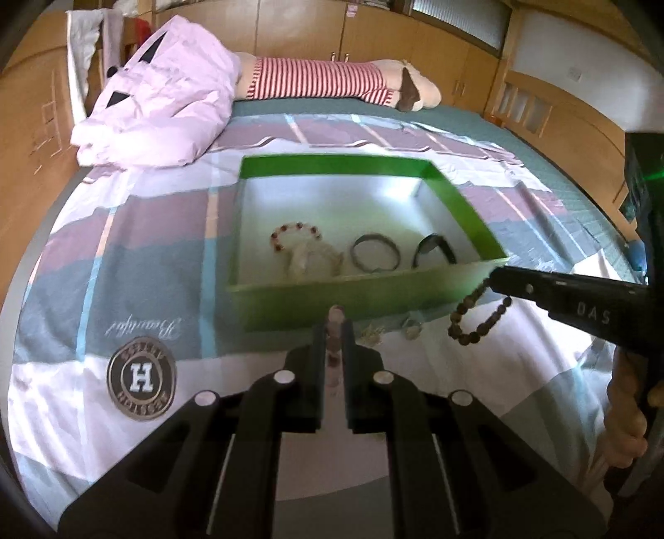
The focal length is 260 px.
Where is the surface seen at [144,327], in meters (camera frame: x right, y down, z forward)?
(-0.187, 0.064, 0.199)

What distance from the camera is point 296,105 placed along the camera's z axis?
2.321ft

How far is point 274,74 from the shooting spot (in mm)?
695

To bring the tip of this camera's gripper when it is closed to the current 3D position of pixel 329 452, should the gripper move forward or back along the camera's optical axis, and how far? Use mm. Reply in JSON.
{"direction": "forward", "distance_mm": 28}

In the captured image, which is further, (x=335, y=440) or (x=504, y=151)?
(x=504, y=151)

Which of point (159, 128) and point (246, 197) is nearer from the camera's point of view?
point (246, 197)

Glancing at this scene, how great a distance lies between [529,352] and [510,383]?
0.058 meters

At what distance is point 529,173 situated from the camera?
0.660m

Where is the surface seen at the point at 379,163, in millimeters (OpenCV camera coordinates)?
(68, -142, 339)

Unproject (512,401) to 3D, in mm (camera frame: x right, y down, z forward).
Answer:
(192, 145, 190)

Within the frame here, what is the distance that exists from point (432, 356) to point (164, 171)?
20.22 inches

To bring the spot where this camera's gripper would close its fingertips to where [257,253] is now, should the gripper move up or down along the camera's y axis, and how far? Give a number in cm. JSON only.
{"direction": "up", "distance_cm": 4.6}

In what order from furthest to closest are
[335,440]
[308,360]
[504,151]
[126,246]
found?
[504,151] → [126,246] → [335,440] → [308,360]

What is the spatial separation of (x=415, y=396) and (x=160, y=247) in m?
0.319

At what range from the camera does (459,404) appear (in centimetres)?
6.2

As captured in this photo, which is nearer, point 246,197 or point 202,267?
point 202,267

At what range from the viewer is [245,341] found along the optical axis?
0.699 ft

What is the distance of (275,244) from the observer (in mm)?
290

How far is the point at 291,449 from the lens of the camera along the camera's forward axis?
0.516ft

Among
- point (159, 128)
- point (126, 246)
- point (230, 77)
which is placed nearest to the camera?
point (126, 246)

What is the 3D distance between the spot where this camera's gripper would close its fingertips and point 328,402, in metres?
0.096

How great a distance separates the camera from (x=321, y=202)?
35.3 cm

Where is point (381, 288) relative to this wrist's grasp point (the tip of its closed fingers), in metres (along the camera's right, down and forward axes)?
(0.041, -0.015, 0.075)

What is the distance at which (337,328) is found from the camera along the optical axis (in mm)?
125

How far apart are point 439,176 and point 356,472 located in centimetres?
36.7

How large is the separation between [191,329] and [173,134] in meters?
0.362

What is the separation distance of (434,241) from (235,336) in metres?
0.249
